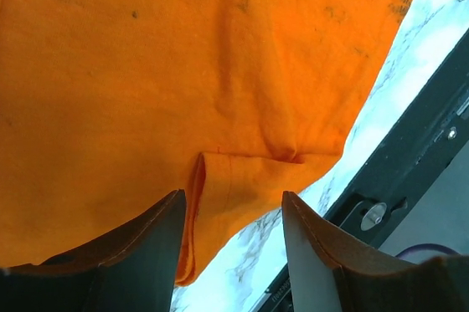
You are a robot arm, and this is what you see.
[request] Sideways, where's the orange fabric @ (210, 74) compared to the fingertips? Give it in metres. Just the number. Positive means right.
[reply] -0.01
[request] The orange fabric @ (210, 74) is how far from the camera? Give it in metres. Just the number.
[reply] 0.14
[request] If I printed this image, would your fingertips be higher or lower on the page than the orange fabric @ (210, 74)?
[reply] lower
